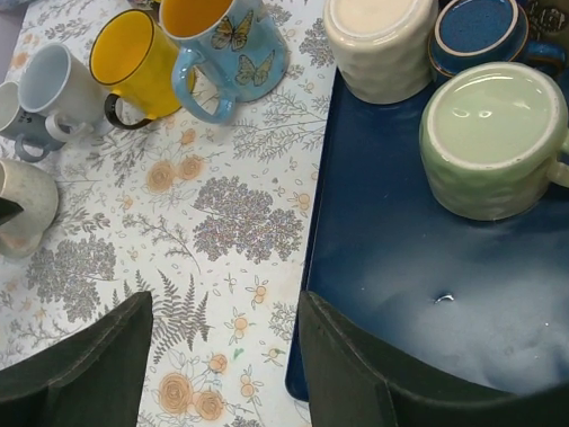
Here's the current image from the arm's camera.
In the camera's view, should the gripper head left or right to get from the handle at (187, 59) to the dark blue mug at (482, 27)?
right
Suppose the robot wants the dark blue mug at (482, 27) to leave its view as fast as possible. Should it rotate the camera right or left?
left
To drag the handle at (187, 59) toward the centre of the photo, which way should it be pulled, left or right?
right
